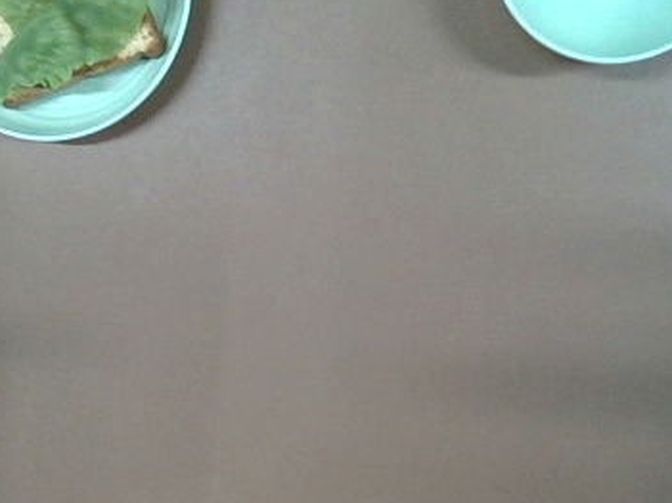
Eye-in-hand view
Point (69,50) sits 45 centimetres from the camera.
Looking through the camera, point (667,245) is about 49 centimetres away.
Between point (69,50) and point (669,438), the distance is 46 centimetres.
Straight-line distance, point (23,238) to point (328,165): 22 centimetres.
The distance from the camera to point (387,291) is 50 centimetres.
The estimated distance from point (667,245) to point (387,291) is 18 centimetres.
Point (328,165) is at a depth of 49 centimetres.
